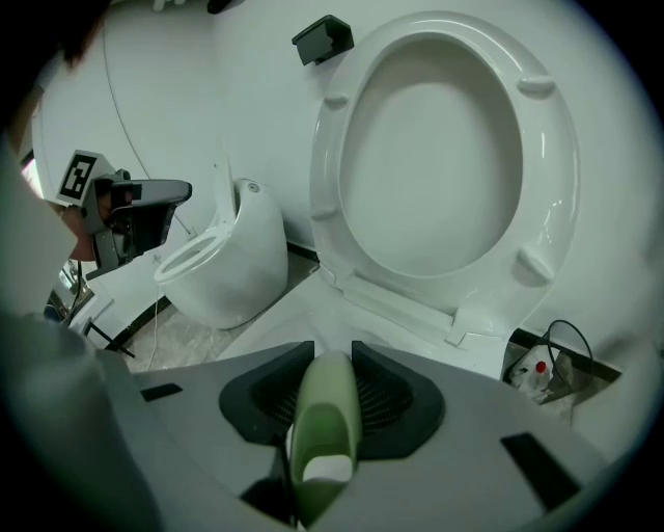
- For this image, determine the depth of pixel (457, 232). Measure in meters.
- Somewhere near 0.171 m.
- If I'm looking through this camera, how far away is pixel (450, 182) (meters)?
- That's 0.159 m.
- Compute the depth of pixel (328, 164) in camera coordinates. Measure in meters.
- I'd say 0.217 m.
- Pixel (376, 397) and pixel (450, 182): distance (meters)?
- Just about 0.237 m.
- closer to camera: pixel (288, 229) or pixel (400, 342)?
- Pixel (400, 342) is the nearer one.
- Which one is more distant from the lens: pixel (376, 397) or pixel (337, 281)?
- Pixel (337, 281), it's more distant.
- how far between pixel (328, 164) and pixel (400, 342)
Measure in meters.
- Straight line: 0.293 m.
